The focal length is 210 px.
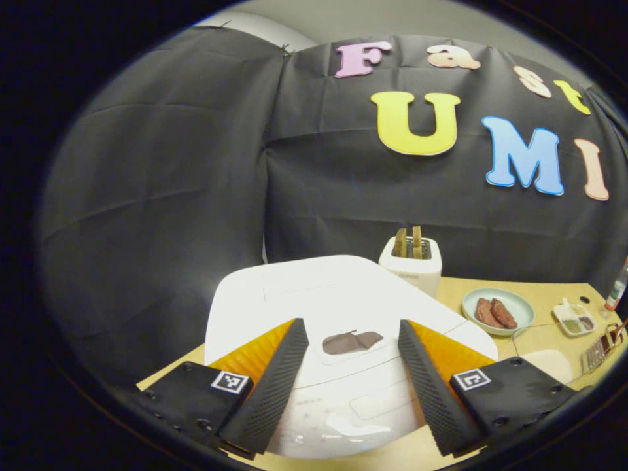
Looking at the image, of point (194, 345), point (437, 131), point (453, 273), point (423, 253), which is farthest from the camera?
point (194, 345)

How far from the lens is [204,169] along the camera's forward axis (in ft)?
2.386

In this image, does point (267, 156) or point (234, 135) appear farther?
point (267, 156)

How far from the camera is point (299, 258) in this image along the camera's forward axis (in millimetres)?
951

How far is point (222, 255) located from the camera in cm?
86.2

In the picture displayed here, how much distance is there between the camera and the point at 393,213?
698 mm

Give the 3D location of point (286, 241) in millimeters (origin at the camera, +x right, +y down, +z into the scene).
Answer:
(-128, 33, 972)

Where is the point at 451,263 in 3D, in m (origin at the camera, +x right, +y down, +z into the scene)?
(0.481, 0.113, 0.614)

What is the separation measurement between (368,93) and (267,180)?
2.155 ft

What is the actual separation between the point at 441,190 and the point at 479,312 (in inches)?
18.19

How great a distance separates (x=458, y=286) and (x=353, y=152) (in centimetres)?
65.7

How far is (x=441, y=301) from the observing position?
1.522ft

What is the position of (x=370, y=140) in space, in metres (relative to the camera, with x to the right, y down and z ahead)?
(0.196, -0.401, 0.682)

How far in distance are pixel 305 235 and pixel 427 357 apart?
2.749 ft

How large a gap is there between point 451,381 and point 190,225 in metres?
0.872

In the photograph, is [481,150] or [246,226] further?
[246,226]

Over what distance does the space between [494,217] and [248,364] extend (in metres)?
0.766

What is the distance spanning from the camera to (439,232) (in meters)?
0.622

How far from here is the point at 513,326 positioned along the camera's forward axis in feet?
0.780

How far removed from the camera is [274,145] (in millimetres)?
919

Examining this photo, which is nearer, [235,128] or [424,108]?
[424,108]

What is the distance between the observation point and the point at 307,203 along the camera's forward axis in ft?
2.857

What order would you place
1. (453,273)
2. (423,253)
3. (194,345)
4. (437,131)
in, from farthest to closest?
(194,345) → (453,273) → (437,131) → (423,253)
